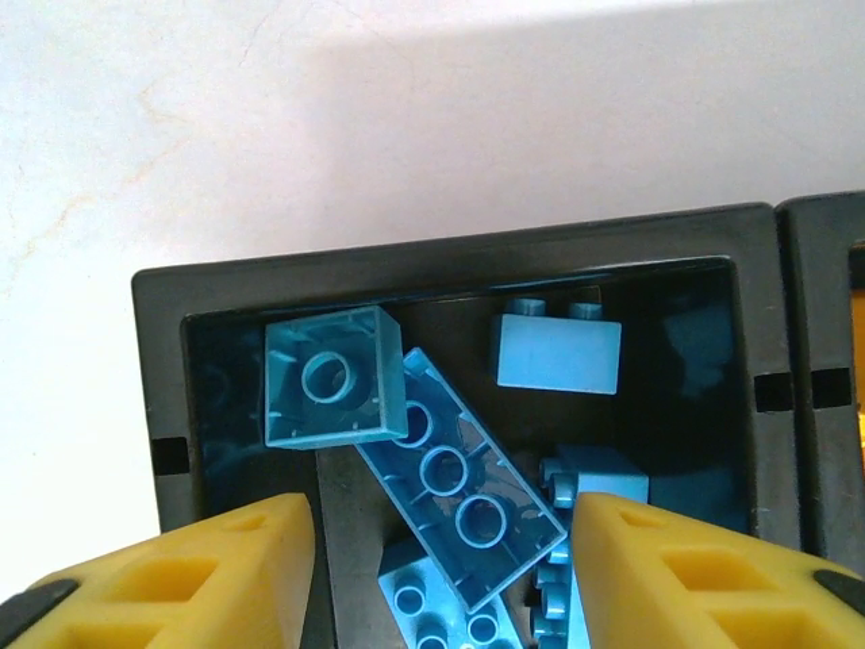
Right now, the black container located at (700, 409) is 6.4 centimetres from the gripper tips.
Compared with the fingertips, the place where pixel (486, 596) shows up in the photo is lower.
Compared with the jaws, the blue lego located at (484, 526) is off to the right.
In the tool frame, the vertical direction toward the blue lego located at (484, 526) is down.
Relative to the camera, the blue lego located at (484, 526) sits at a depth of 14.0 centimetres.
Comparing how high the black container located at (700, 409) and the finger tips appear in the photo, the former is higher.
